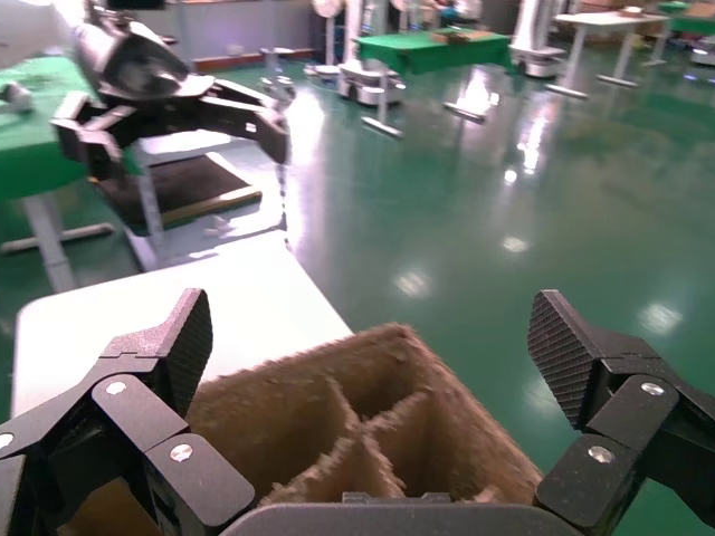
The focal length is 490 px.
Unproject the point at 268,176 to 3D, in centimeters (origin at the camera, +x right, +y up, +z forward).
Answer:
(-54.9, 56.0, 298.7)

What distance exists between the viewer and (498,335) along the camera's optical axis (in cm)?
193.5

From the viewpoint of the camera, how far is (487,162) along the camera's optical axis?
3.44 metres

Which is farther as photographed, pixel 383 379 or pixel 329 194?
pixel 329 194

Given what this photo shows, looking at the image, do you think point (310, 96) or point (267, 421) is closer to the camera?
point (267, 421)

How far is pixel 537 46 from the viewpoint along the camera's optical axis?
564.6 cm

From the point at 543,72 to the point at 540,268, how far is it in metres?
4.21

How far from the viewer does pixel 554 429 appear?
5.130 ft

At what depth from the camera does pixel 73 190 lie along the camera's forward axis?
2856 mm

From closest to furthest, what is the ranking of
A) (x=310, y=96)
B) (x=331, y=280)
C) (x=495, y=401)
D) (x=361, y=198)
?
(x=495, y=401) < (x=331, y=280) < (x=361, y=198) < (x=310, y=96)

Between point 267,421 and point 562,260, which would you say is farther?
point 562,260

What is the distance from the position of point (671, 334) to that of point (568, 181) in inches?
58.55

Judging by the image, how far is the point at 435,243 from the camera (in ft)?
8.26

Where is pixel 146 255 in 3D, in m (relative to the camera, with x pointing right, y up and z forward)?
(-0.956, 0.058, 2.167)

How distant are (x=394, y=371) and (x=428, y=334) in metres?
1.41

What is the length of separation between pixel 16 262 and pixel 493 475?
8.305 ft

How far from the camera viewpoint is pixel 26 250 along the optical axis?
7.657 feet

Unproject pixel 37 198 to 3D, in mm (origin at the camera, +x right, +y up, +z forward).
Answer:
(-912, 199, 1344)

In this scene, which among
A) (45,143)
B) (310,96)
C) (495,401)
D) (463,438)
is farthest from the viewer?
(310,96)

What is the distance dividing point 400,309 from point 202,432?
1617 mm

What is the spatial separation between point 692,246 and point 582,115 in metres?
2.25

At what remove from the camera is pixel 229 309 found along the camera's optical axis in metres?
1.00

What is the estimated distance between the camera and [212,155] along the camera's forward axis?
7.490 feet
